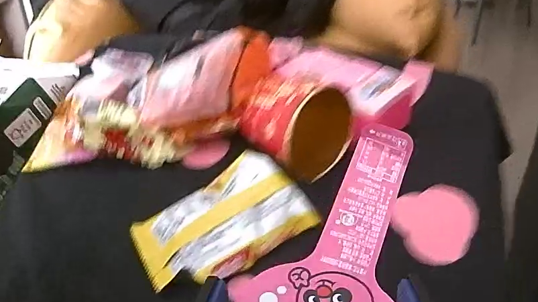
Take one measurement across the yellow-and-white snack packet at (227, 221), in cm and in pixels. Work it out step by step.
Actual size ≈ 11.5 cm
Edges: (146, 273), (293, 180)
Size in the image = √((293 - 146)² + (273 - 180)²) = 174 px
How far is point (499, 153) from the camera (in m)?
0.352
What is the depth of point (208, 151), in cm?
34.5
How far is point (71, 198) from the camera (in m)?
0.299
